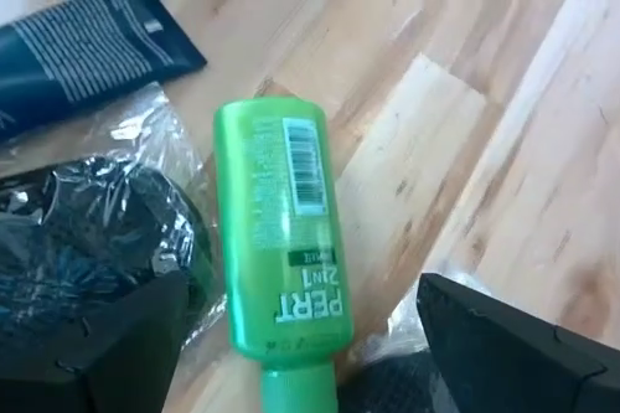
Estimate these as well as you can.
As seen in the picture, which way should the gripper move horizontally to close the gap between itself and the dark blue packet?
Left
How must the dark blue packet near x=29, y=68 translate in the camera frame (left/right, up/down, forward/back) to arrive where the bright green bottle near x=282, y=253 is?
7.7 centimetres to the right, 5.6 centimetres down and 0.6 centimetres back
